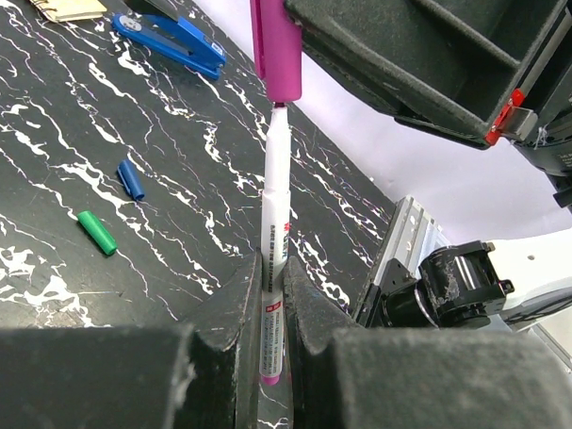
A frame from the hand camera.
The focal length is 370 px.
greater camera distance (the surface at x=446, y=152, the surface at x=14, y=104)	surface at x=446, y=152
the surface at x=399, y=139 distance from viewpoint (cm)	65.7
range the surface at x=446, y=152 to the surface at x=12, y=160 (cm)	61.0
